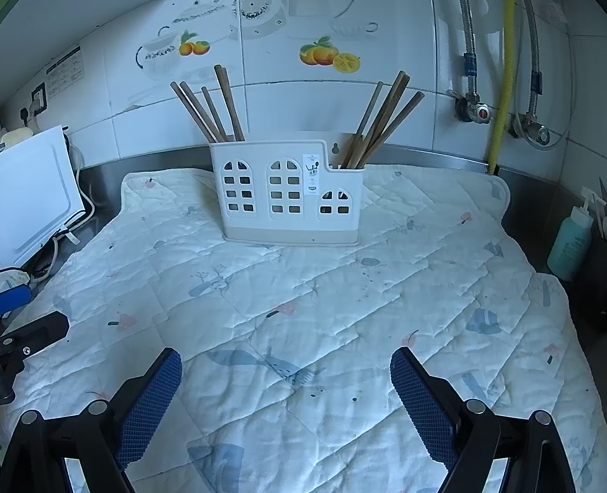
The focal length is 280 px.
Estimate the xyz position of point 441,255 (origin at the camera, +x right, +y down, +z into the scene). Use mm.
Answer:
(193, 8, 352)

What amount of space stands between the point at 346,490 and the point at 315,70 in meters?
0.531

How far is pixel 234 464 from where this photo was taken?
5.42 inches

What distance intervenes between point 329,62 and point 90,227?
59.6 centimetres

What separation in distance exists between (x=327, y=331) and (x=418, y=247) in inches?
7.96

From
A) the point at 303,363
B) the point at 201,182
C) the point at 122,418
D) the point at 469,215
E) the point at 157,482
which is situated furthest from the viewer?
the point at 201,182

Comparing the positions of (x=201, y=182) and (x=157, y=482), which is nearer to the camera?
(x=157, y=482)

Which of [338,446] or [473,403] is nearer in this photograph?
[473,403]

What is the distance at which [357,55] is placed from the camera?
37.4 centimetres

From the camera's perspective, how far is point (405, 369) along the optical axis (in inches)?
3.48

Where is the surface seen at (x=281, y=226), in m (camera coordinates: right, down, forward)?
(-0.028, -0.026, 0.364)

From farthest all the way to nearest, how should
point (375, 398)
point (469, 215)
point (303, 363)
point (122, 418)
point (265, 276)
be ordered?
point (469, 215), point (265, 276), point (303, 363), point (375, 398), point (122, 418)

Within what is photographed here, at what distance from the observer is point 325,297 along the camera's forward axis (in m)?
0.285

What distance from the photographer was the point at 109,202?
22.60 inches

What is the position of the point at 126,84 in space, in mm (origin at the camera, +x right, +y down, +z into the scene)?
(-363, -362, 425)

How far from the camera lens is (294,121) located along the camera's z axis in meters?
0.454

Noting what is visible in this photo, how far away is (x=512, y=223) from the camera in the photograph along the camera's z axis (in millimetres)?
443

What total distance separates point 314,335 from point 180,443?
0.149 metres

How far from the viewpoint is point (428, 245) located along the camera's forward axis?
37.4cm

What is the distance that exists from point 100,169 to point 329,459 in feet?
2.399

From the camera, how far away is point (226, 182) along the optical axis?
0.343m

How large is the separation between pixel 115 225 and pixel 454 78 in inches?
27.14

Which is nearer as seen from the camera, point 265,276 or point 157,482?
point 157,482
